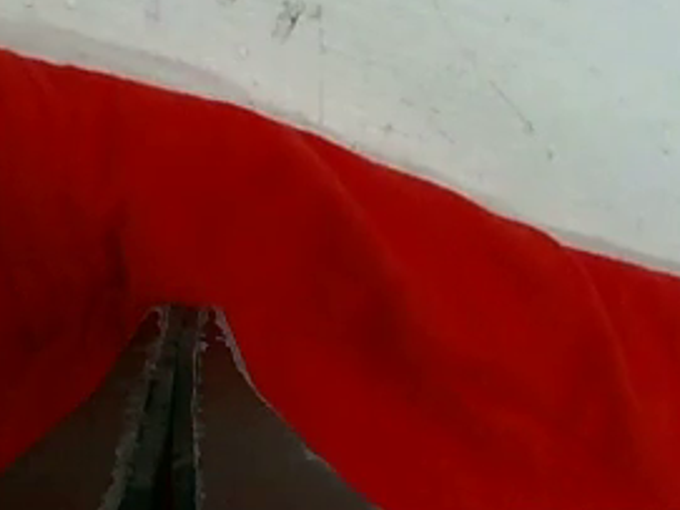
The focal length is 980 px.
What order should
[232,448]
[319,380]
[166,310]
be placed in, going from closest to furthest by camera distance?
[232,448] < [166,310] < [319,380]

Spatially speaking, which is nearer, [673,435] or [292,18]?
[292,18]

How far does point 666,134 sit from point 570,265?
0.045 metres

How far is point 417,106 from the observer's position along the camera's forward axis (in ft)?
0.624

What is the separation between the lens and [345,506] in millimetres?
80

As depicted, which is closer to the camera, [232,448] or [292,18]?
[232,448]

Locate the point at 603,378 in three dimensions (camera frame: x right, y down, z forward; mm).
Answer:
(49, 23, 193)

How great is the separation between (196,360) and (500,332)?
78 millimetres

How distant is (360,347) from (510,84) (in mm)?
63

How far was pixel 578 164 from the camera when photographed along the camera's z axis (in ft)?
0.675

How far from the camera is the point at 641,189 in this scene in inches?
8.38

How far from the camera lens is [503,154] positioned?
19.9cm

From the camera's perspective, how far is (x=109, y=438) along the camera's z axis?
0.094 meters

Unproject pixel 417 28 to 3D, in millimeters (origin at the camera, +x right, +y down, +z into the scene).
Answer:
(15, -44, 189)

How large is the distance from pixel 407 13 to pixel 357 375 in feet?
0.226

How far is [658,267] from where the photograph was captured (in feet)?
0.709

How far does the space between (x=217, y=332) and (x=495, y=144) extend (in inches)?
3.35

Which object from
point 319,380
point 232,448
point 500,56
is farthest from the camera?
point 500,56

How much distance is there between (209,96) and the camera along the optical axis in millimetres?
173

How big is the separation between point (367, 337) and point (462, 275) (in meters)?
0.021

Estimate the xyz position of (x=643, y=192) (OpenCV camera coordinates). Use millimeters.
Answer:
(64, -14, 213)

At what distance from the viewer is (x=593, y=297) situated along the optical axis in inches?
7.53
